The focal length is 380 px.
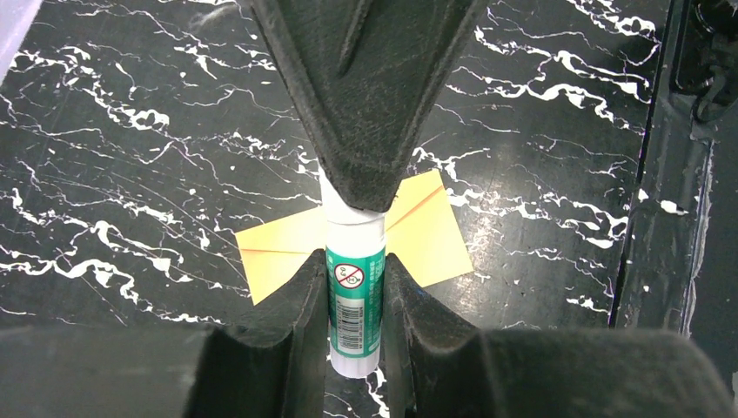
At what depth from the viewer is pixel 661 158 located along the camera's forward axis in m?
0.398

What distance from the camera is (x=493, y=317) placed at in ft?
1.220

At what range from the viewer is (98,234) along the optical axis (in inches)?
15.36

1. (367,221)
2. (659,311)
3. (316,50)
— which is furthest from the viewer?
(659,311)

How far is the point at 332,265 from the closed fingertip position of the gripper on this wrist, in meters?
0.033

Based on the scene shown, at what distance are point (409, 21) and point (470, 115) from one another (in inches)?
13.70

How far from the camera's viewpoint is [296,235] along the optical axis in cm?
38.5

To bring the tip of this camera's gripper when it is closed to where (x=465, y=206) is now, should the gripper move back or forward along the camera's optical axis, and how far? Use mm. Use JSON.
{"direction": "forward", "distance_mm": 242}

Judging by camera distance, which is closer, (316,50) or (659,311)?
(316,50)

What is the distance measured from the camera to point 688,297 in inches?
14.68

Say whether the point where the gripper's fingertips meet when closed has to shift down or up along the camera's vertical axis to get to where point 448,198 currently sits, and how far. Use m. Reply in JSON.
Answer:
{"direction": "up", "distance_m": 0.032}

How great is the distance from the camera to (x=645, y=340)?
0.108ft

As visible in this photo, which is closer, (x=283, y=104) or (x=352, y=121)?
(x=352, y=121)

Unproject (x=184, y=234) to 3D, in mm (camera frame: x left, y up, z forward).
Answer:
(184, -23, 389)

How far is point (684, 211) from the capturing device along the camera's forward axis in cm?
38.9

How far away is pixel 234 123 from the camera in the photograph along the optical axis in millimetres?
409

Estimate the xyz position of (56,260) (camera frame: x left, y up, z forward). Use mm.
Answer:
(318, -50, 386)

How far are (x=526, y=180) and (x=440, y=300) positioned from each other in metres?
0.154

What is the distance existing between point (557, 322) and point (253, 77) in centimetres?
41.1

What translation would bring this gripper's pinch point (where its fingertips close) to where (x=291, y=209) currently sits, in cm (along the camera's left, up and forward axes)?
(7.1, 2.1, 24.3)

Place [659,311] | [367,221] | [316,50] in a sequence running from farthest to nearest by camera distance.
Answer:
1. [659,311]
2. [367,221]
3. [316,50]

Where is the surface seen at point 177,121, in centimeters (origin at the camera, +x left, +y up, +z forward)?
(20.3, 10.0, 41.1)

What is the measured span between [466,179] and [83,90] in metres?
0.436

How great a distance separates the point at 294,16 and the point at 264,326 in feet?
0.210

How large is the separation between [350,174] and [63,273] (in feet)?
1.406

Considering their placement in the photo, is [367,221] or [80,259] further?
[80,259]

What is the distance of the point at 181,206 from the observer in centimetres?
39.4
